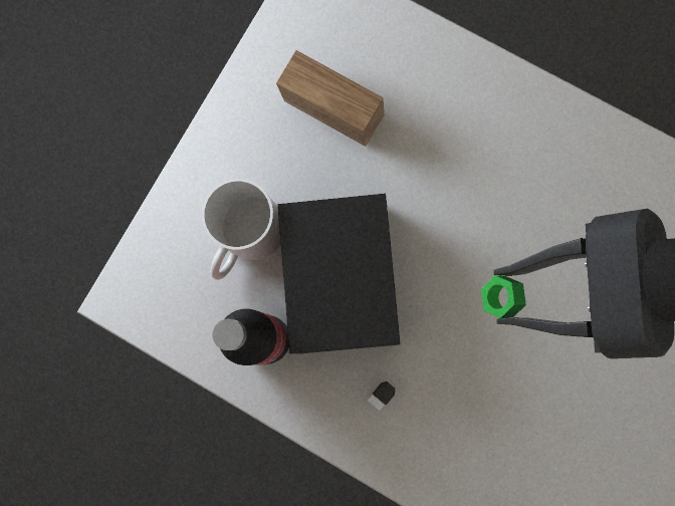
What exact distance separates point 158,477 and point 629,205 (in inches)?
41.12

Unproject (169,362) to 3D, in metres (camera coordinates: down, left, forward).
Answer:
(0.134, 0.206, 1.063)

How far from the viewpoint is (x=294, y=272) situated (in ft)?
3.191

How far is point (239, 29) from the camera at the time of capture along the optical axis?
68.90 inches

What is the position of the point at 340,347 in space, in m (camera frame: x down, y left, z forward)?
(0.105, -0.003, 0.959)

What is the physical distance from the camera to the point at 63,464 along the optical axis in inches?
65.80

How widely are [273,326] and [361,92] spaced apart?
0.293m

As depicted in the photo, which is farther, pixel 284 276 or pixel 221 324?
pixel 284 276

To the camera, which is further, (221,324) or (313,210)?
(313,210)

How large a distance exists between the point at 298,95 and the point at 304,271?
0.210 metres

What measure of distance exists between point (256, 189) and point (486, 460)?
16.44 inches

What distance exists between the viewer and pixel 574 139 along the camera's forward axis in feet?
3.472

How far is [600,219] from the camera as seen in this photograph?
2.159ft

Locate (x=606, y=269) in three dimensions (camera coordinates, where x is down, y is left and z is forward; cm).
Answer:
(1.2, -20.0, 64.2)

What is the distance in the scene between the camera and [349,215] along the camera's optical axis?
97.6cm

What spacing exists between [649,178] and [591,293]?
17.87 inches

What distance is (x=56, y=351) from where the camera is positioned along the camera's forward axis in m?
1.699

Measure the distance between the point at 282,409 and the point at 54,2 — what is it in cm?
114.2

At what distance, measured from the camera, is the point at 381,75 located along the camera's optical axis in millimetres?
1086

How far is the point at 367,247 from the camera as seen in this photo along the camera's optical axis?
97.0 centimetres
